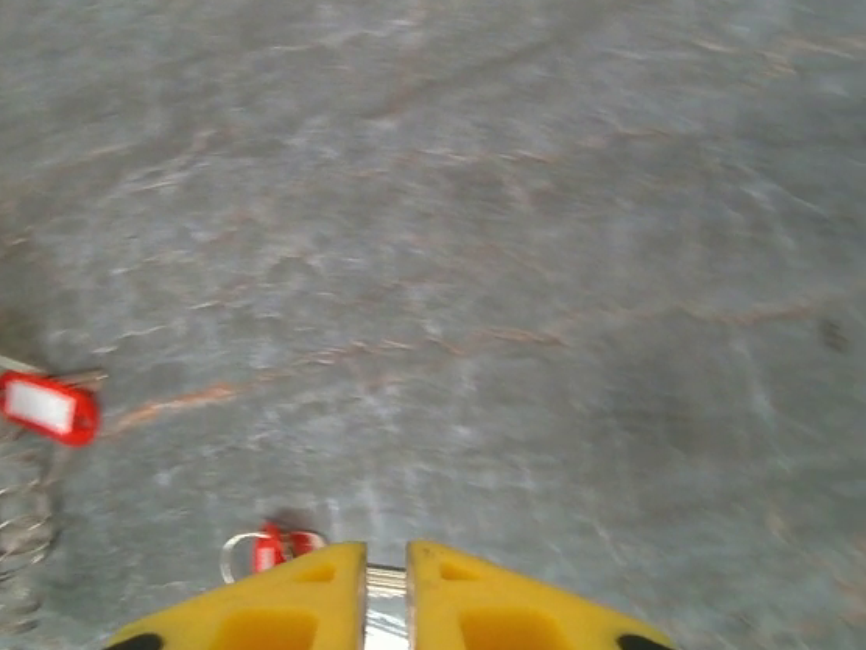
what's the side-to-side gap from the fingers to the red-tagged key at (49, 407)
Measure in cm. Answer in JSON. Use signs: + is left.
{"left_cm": 12.7}
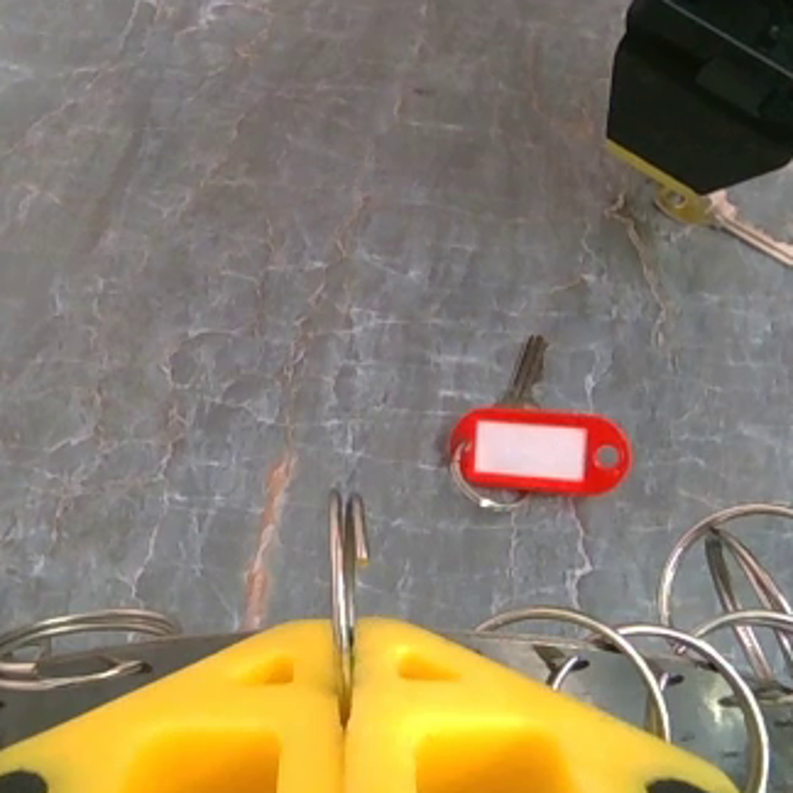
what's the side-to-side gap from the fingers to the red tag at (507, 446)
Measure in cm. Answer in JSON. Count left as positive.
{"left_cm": -4.5}
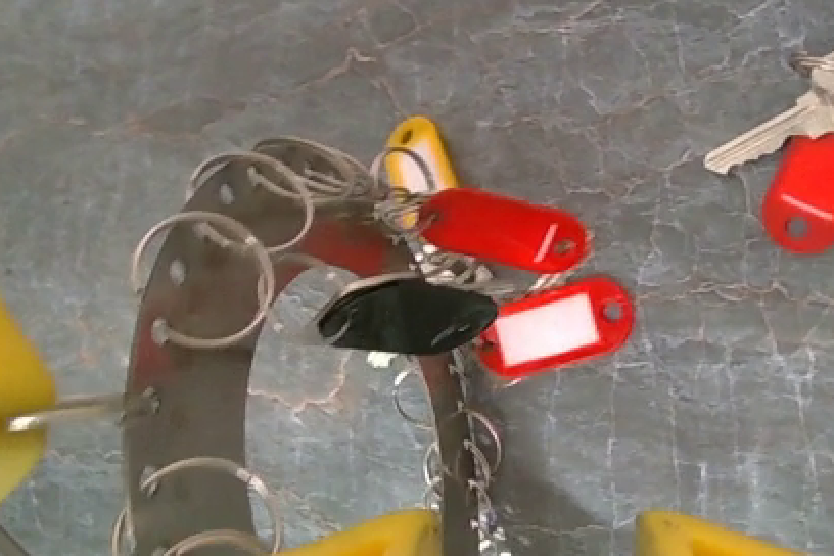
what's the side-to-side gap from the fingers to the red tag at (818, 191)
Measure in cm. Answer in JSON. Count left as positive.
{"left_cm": -7.1}
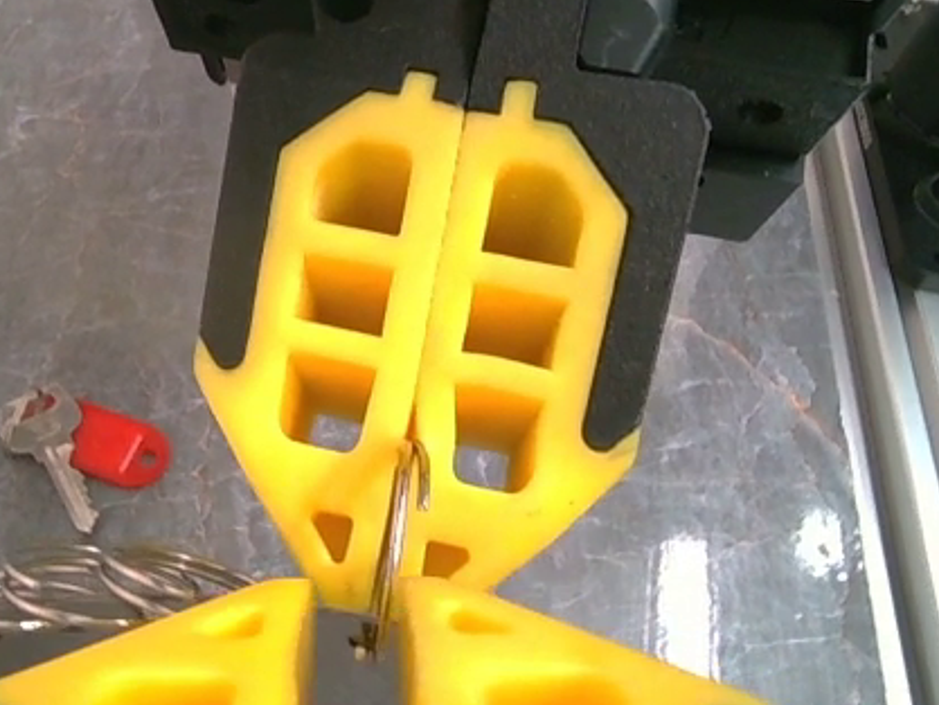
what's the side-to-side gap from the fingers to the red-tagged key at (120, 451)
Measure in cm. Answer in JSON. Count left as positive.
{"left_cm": 7.4}
